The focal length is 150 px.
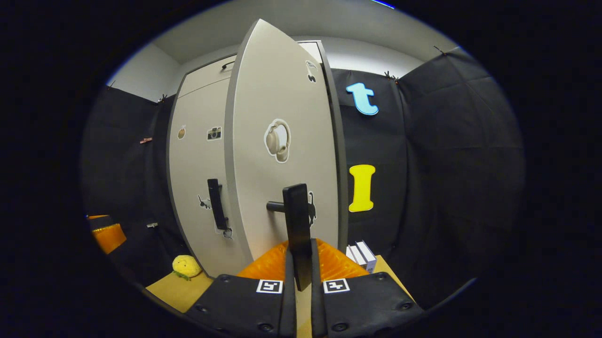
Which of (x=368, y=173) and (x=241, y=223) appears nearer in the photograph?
(x=241, y=223)

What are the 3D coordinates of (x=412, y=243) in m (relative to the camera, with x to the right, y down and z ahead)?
(0.679, 0.499, 0.648)

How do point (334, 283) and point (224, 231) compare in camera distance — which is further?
point (224, 231)

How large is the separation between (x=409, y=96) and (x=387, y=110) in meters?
0.225

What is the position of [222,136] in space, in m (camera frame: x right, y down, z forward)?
(-0.191, -0.099, 0.316)

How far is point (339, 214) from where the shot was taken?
29.3 centimetres

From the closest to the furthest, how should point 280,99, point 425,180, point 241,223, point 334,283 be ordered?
point 334,283 < point 241,223 < point 280,99 < point 425,180

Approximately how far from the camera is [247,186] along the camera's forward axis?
0.424 ft

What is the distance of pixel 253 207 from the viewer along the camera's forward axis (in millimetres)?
131

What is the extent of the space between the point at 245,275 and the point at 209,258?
43.2cm

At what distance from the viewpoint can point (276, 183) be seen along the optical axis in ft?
0.547

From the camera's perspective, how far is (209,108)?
319 mm

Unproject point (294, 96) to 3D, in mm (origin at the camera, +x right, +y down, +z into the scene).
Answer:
(-12, -133, 204)

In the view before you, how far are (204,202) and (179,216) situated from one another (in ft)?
0.485

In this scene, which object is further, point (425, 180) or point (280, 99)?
point (425, 180)

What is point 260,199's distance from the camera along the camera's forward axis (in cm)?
14.2

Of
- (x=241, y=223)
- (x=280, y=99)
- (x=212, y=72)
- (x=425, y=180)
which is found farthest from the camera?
(x=425, y=180)

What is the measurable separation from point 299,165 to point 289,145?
3.4 cm

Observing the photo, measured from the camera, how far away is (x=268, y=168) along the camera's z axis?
0.159 meters

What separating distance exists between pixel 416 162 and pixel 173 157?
1131 mm

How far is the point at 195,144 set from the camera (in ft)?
1.067

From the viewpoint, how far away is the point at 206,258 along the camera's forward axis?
33.9 cm

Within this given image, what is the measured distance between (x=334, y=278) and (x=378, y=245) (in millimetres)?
990
